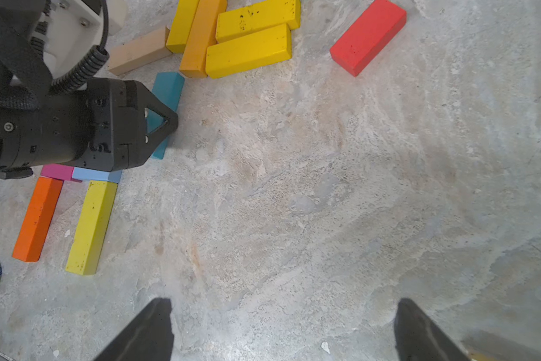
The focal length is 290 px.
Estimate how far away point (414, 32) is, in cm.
24.4
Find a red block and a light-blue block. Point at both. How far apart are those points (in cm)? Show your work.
Red block: at (380, 22), depth ~ 24.4 cm
Light-blue block: at (168, 84), depth ~ 31.6 cm
Offset in the image plane ~ 20.7 cm
Depth offset = 31.6 - 24.4 = 7.2 cm
Distance = sqrt(offset in the image plane**2 + depth offset**2) = sqrt(20.7**2 + 7.2**2) = 21.9 cm
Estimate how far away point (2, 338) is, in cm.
32.1
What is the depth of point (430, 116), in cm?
22.1
